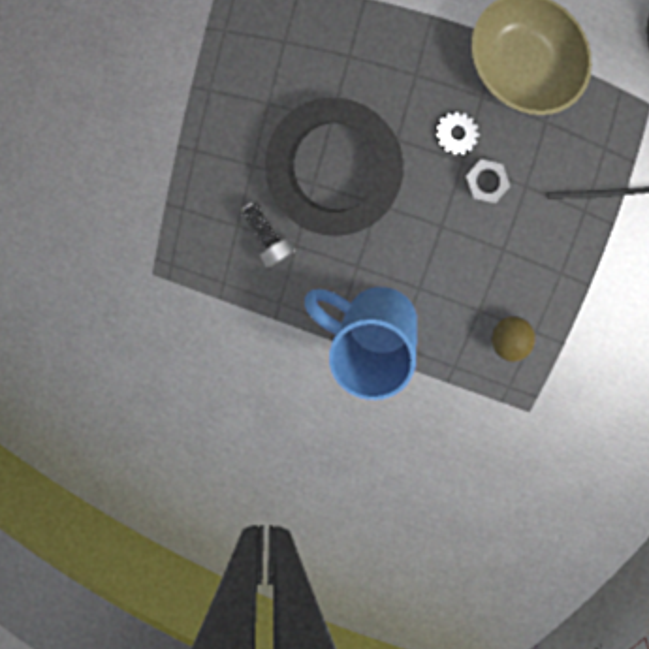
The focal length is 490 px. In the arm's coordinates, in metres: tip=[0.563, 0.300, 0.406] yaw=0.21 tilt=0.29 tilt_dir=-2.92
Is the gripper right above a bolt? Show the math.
Bolt: pixel (269, 237)
Going straight down, the gripper lands at: (384, 242)
Offset right in the image ≈ -0.098 m
Offset up in the image ≈ -0.005 m
Image right, in the arm's axes = (cos(yaw), sin(yaw)) = (cos(0.21), sin(0.21)) = (0.978, 0.208)
Image up, in the arm's axes = (-sin(yaw), cos(yaw)) = (-0.208, 0.978)
Move = offset right * image right + offset up * image up = -0.098 * (0.978, 0.208) + (-0.005) * (-0.208, 0.978) = (-0.095, -0.025) m
Goal = tip + move = (0.563, 0.300) + (-0.095, -0.025) = (0.468, 0.275) m
Distance to move = sqrt((-0.095)^2 + (-0.025)^2) = 0.098 m
Lined up (within 0.02 m)? 0.098 >= 0.02, so no
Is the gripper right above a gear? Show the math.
Gear: pixel (450, 142)
Going straight down, the gripper lands at: (384, 242)
Offset right in the image ≈ 0.047 m
Offset up in the image ≈ 0.093 m
Image right, in the arm's axes = (cos(yaw), sin(yaw)) = (cos(0.21), sin(0.21)) = (0.978, 0.208)
Image up, in the arm's axes = (-sin(yaw), cos(yaw)) = (-0.208, 0.978)
Move = offset right * image right + offset up * image up = 0.047 * (0.978, 0.208) + 0.093 * (-0.208, 0.978) = (0.027, 0.101) m
Goal = tip + move = (0.563, 0.300) + (0.027, 0.101) = (0.590, 0.401) m
Distance to move = sqrt(0.027^2 + 0.101^2) = 0.105 m
Lined up (within 0.02 m)? 0.105 >= 0.02, so no
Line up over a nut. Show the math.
Nut: pixel (499, 187)
Going straight down, the gripper lands at: (384, 242)
Offset right in the image ≈ 0.091 m
Offset up in the image ≈ 0.062 m
Image right, in the arm's axes = (cos(yaw), sin(yaw)) = (cos(0.21), sin(0.21)) = (0.978, 0.208)
Image up, in the arm's axes = (-sin(yaw), cos(yaw)) = (-0.208, 0.978)
Move = offset right * image right + offset up * image up = 0.091 * (0.978, 0.208) + 0.062 * (-0.208, 0.978) = (0.076, 0.080) m
Goal = tip + move = (0.563, 0.300) + (0.076, 0.080) = (0.639, 0.380) m
Distance to move = sqrt(0.076^2 + 0.080^2) = 0.110 m
Lined up before moving (within 0.02 m)? 0.110 >= 0.02, so no
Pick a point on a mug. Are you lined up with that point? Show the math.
Mug: pixel (369, 347)
Going straight down, the gripper lands at: (384, 242)
Offset right in the image ≈ -0.001 m
Offset up in the image ≈ -0.098 m
Image right, in the arm's axes = (cos(yaw), sin(yaw)) = (cos(0.21), sin(0.21)) = (0.978, 0.208)
Image up, in the arm's axes = (-sin(yaw), cos(yaw)) = (-0.208, 0.978)
Move = offset right * image right + offset up * image up = -0.001 * (0.978, 0.208) + (-0.098) * (-0.208, 0.978) = (0.019, -0.096) m
Goal = tip + move = (0.563, 0.300) + (0.019, -0.096) = (0.582, 0.204) m
Distance to move = sqrt(0.019^2 + (-0.096)^2) = 0.098 m
Lined up (within 0.02 m)? 0.098 >= 0.02, so no
